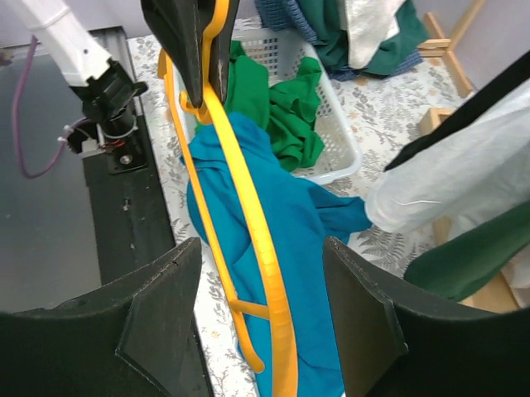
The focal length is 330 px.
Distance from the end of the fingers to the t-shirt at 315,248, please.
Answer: approx 0.32 m
